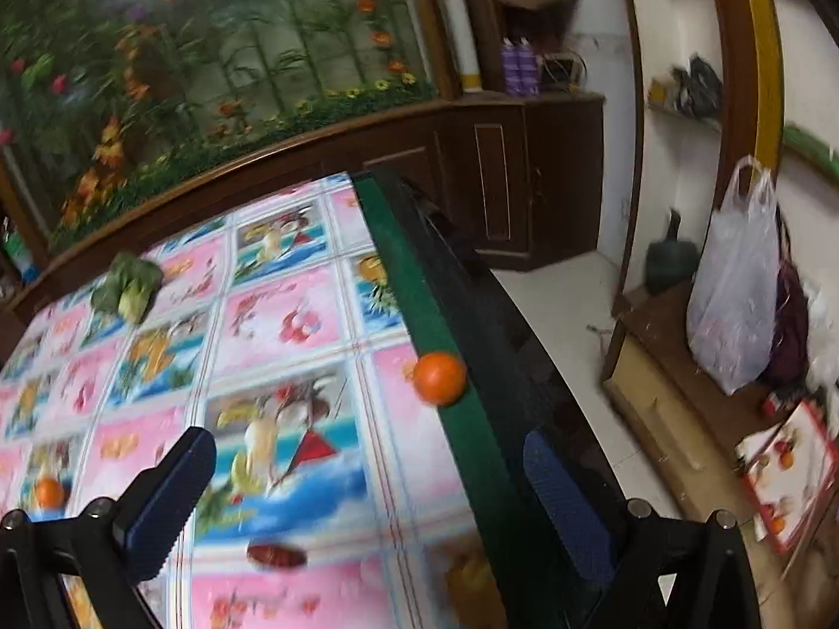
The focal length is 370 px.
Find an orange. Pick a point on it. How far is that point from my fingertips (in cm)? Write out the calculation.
Where the fingertips would meet: at (371, 428), depth ≈ 12.9 cm
Orange: at (439, 376), depth ≈ 21.4 cm
Ahead = object depth − fingertip depth = 21.4 − 12.9 = 8.5 cm
Right of the fingertips ≈ 4.1 cm
Down from the fingertips ≈ -0.7 cm
Distance = √(ahead² + right² + down²) = √(8.5² + 4.1² + (-0.7)²) = 9.5 cm
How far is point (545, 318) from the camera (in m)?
1.243
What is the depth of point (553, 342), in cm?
115.5
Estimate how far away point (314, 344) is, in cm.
30.5
